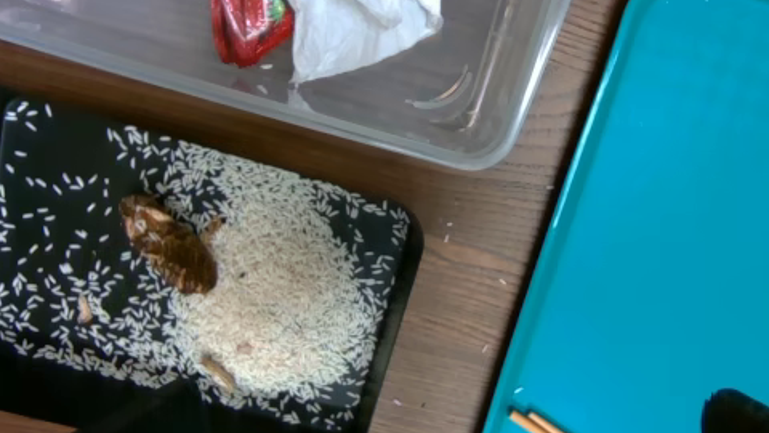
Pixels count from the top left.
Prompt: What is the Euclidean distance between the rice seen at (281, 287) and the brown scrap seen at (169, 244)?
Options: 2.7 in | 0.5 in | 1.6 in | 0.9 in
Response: 2.7 in

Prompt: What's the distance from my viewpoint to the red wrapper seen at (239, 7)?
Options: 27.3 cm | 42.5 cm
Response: 27.3 cm

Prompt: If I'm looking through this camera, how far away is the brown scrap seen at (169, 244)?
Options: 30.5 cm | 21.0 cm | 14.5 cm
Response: 30.5 cm

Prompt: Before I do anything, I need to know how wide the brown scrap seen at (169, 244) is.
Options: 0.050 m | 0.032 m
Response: 0.032 m

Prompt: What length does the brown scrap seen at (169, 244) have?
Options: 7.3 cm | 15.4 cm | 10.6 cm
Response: 7.3 cm

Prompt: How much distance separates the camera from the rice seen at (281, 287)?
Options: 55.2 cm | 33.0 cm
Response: 33.0 cm

